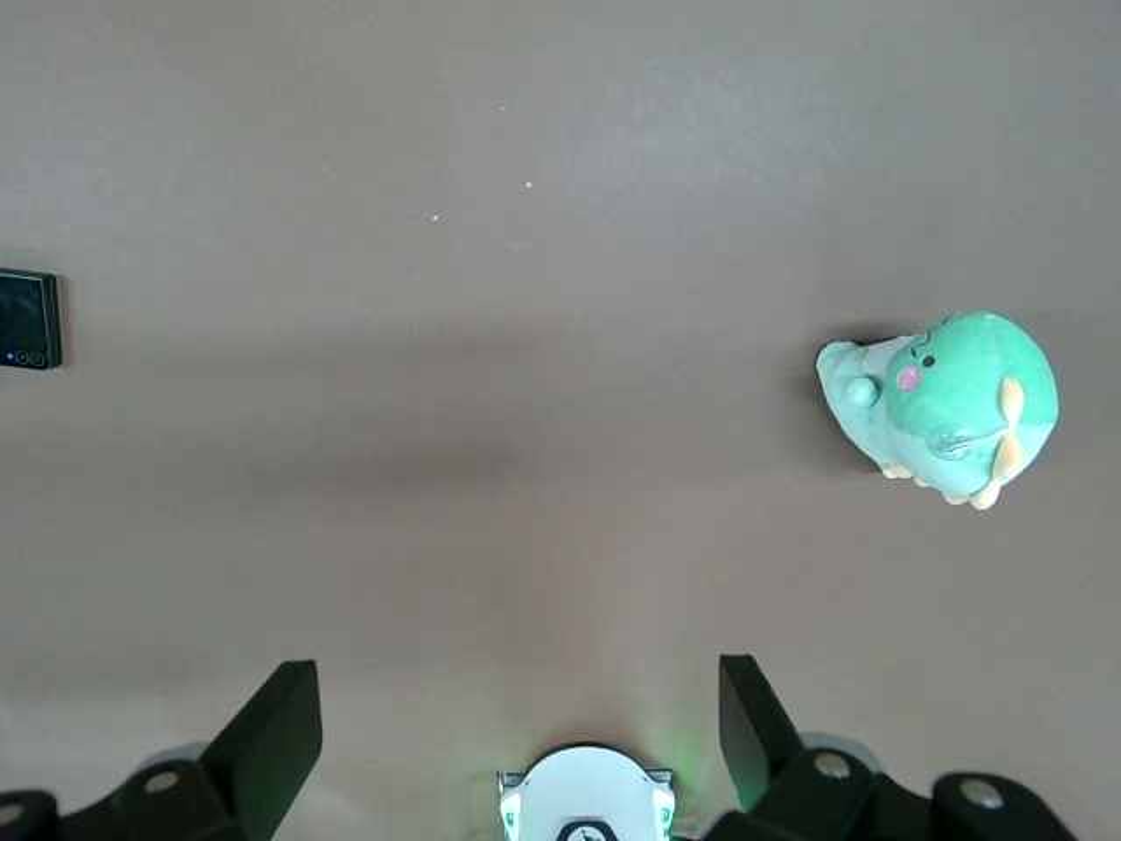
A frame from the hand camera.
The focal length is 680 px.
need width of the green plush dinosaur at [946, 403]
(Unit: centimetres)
About 15.7 cm.
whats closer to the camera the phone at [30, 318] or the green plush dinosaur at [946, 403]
The green plush dinosaur, it seems.
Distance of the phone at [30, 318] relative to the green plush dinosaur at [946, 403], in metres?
About 0.725 m.
